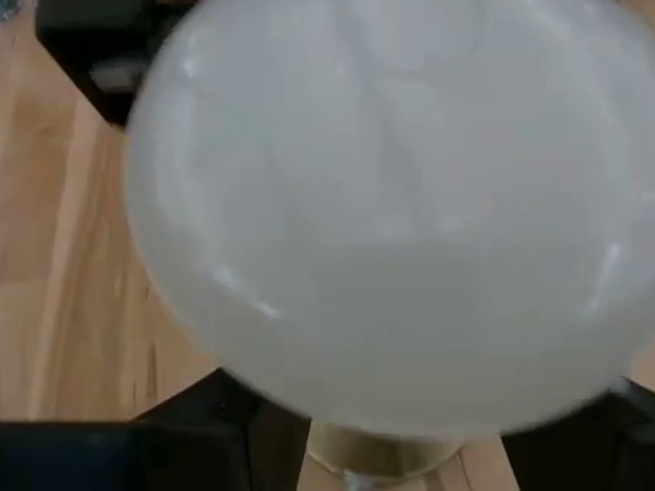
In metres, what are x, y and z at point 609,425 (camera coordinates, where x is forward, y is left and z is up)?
(0.058, -0.037, -0.023)

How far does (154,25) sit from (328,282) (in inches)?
4.59

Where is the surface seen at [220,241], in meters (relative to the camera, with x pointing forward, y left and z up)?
(0.064, 0.014, 0.001)

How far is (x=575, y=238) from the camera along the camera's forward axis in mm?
58

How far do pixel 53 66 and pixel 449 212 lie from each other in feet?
1.310

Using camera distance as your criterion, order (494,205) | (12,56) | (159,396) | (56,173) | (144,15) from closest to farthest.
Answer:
(494,205)
(144,15)
(159,396)
(56,173)
(12,56)

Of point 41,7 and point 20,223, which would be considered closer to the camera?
point 41,7

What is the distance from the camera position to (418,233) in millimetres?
59

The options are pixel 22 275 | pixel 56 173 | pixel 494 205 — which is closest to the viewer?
pixel 494 205

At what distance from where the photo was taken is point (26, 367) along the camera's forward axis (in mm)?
242

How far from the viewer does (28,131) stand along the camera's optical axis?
0.330 m

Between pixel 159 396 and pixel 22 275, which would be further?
pixel 22 275

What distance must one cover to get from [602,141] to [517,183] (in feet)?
0.043

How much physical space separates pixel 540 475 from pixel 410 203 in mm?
53

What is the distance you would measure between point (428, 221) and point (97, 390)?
0.226m

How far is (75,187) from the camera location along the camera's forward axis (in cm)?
30.1

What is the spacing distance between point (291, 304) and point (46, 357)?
234 mm

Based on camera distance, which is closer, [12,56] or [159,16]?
[159,16]

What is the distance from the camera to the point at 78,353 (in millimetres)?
244

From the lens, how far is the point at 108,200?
0.294 metres

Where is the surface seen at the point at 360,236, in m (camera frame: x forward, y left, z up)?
(0.060, -0.004, 0.001)

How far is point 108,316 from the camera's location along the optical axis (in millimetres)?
254

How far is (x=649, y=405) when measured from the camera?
0.201 feet
